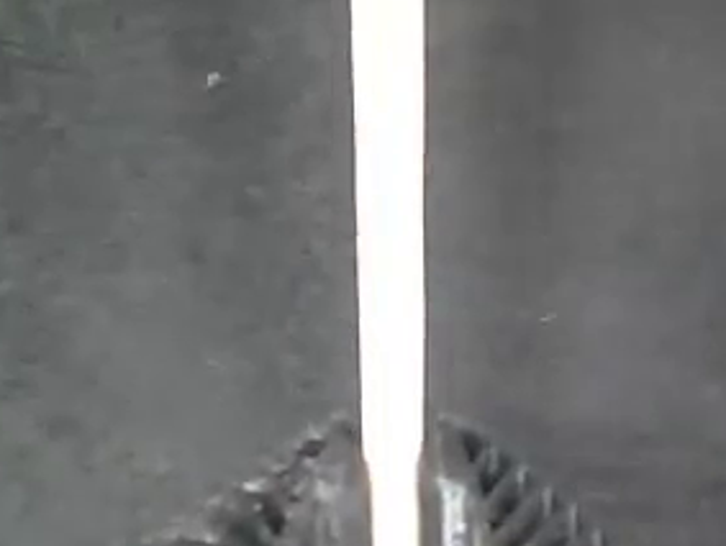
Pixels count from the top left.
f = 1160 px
measured depth of point column 524, row 47 (inches): 5.5
point column 470, row 237 camera depth (inches): 5.8
distance from point column 470, row 237 to point column 568, row 534 (inches): 1.9
